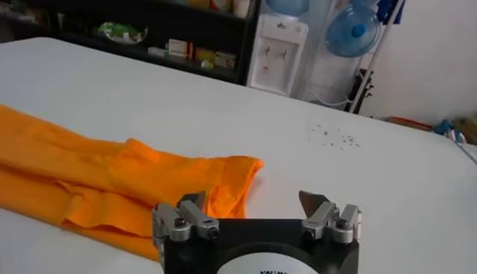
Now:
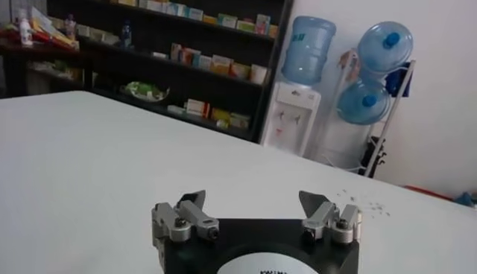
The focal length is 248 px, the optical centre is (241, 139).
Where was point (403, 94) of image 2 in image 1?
[394, 22]
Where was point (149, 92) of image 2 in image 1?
[125, 34]
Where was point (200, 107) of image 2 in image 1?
[183, 47]
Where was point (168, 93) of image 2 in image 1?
[147, 33]
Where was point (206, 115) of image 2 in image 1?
[189, 55]
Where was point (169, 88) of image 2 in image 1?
[147, 28]
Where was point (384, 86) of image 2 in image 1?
[375, 13]
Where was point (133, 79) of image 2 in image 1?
[106, 19]
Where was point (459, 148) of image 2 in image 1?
[445, 76]
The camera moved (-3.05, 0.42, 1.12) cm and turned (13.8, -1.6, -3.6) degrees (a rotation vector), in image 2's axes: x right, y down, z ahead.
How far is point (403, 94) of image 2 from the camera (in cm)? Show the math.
Same point in image 1: (394, 22)
Lens distortion: small
Corrected for the turn = (394, 22) rotated by (-13.8, 1.6, 3.6) degrees = (397, 97)
Disparity in x = 397 - 403 = -6 px, too small to triangulate
Depth: about 142.4 cm
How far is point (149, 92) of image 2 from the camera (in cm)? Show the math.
Same point in image 1: (125, 34)
Lens distortion: small
Corrected for the turn = (125, 34) rotated by (-13.8, 1.6, 3.6) degrees = (146, 94)
Disparity in x = 146 - 149 = -3 px, too small to triangulate
Depth: about 187.8 cm
